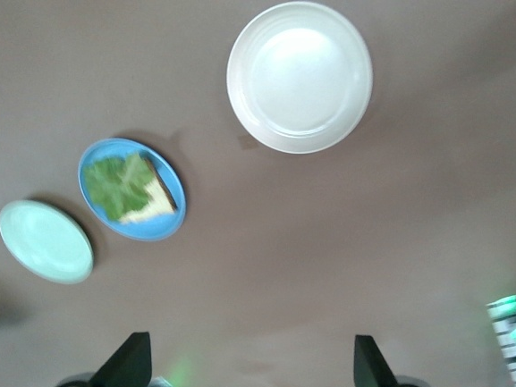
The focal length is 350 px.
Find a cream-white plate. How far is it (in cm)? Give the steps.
Location: (300, 76)
Opposite edges: (227, 77), (372, 77)
Size in the image = 372 - 227 = 145 px
Actual size ≈ 20.0 cm
Depth = focal length · actual size / size in the image = 350 · 20.0 / 145 = 48.3 cm
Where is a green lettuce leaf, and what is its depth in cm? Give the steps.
Location: (116, 180)
Opposite edges: (109, 157), (133, 210)
Size in the image = √((133 - 109)² + (210 - 157)²) = 58 px
Actual size ≈ 10.1 cm
Depth = focal length · actual size / size in the image = 350 · 10.1 / 58 = 60.9 cm
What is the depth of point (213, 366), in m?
0.891
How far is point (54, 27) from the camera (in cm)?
51.4
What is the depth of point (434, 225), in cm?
58.3
